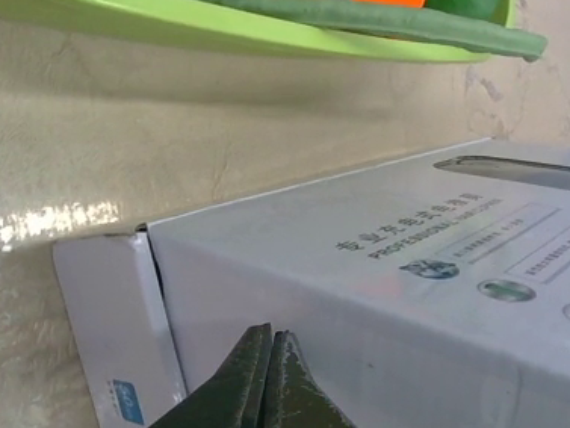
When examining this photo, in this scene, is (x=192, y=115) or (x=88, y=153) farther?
(x=192, y=115)

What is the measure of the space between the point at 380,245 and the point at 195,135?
0.452 ft

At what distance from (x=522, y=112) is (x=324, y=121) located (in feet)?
0.991

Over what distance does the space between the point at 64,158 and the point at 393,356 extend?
16.1 centimetres

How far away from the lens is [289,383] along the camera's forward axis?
104 millimetres

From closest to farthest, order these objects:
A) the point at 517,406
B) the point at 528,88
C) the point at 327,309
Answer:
the point at 517,406 → the point at 327,309 → the point at 528,88

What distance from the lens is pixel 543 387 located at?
0.324 ft

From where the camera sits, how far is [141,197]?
0.829 ft

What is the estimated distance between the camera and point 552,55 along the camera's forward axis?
0.642m

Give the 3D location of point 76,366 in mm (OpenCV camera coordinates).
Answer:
(-79, 58, 223)

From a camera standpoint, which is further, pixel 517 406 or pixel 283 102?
pixel 283 102

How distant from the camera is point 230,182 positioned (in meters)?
0.289

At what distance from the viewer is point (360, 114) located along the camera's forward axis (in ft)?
1.222

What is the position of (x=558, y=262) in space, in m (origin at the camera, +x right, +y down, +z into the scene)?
(0.072, 0.013, 0.151)

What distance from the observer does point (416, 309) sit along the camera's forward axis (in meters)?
0.123

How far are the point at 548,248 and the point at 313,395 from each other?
0.318ft

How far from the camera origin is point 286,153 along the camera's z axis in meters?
0.319

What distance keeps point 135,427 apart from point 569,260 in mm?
151

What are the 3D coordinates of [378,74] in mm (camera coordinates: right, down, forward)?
(62, -91, 391)

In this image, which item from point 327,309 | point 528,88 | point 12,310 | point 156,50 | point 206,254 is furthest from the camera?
point 528,88

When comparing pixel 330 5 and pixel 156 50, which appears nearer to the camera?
pixel 330 5

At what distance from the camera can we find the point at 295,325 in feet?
0.463

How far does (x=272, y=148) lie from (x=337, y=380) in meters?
0.194
